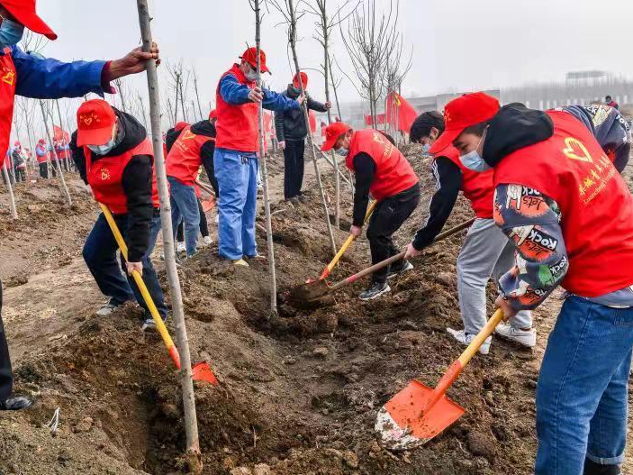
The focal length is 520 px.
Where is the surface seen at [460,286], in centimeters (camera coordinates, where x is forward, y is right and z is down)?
(357, 98, 33)

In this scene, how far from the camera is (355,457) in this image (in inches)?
96.2

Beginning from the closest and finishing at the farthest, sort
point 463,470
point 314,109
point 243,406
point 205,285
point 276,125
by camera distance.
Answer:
point 463,470 → point 243,406 → point 205,285 → point 314,109 → point 276,125

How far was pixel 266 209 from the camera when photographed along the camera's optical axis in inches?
163

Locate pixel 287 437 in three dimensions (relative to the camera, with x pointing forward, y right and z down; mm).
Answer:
(2734, -152, 1050)

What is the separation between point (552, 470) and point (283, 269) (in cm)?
372

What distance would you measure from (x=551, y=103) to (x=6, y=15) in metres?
78.4

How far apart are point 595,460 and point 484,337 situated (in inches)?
26.8

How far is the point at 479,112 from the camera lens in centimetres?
234

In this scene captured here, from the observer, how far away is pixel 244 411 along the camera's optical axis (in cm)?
280

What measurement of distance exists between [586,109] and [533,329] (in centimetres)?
176

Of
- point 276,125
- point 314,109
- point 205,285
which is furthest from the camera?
point 276,125

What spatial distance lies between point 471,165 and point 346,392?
155 cm

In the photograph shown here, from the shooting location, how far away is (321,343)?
13.2 ft

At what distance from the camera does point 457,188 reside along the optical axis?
11.3 feet

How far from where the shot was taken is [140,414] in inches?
109

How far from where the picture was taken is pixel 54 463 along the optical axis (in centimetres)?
198

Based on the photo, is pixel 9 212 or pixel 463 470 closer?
pixel 463 470

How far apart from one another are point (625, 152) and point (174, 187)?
4828 mm

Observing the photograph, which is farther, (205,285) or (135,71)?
(205,285)

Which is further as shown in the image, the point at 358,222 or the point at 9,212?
the point at 9,212

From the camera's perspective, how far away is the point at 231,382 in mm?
3159

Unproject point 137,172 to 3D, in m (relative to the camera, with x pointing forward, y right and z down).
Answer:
(3.23, -1.12, -0.40)
